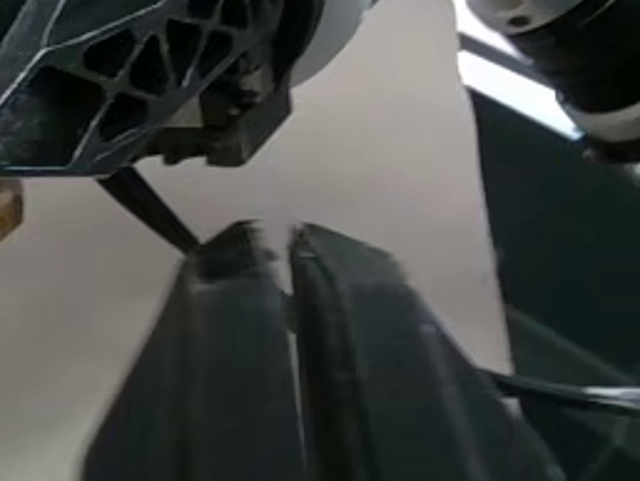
[INFO] depth reading for the surface at (432, 153) (cm): 43.8
[INFO] the surface at (451, 228) depth value (cm): 38.9
[INFO] deeper of the surface at (417, 183) and the surface at (387, 365): surface at (417, 183)
[INFO] the surface at (28, 51) depth estimate (cm): 12.5
